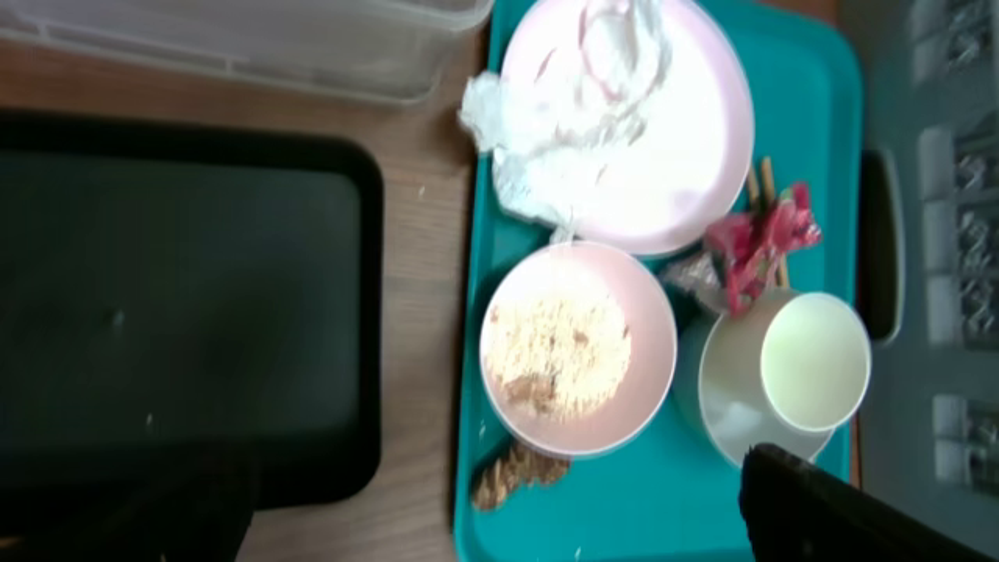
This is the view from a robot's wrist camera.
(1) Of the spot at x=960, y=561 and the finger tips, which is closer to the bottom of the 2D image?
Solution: The spot at x=960, y=561 is nearer the bottom of the 2D image than the finger tips.
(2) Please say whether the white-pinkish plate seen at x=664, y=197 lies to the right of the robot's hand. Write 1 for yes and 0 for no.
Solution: 1
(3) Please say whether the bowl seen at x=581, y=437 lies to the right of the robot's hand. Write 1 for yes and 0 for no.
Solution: 1
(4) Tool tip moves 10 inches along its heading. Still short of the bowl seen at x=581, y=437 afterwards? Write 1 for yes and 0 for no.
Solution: 0
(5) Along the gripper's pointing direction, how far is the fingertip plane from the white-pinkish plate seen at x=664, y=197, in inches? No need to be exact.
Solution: Close to 11 inches.
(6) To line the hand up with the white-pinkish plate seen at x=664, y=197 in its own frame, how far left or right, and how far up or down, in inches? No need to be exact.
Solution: It's 4 inches right and 1 inch down in the gripper's frame.
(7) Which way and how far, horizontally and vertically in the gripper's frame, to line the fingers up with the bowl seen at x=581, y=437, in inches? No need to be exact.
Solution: Aligning the claw with the bowl seen at x=581, y=437 in the gripper's frame takes 2 inches right and 5 inches down.
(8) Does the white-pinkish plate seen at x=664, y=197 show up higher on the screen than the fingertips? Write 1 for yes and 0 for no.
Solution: 1.
